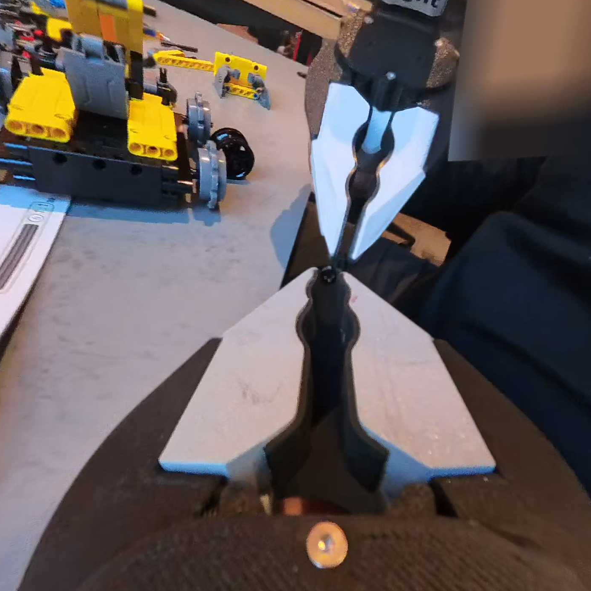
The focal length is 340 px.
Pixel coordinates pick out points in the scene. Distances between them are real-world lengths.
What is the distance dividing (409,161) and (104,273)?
163mm

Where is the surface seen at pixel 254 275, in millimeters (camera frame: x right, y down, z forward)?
(-21, -11, 202)

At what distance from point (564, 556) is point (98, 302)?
0.175 meters

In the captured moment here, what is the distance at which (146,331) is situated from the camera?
0.516 feet

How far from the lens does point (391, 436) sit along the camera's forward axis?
67mm

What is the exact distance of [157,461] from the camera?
6.7 cm

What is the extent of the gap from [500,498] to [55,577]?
71 millimetres

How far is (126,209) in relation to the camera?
213 millimetres

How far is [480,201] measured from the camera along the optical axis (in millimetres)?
367

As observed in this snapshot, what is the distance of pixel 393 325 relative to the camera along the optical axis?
0.320 feet

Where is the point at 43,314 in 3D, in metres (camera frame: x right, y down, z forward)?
(-0.101, 0.008, 0.151)

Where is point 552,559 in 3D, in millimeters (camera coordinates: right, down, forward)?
(39, 40, 46)

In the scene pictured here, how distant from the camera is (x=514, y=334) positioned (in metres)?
0.190

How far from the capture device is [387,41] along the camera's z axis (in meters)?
0.200

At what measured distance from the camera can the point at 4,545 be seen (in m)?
0.098
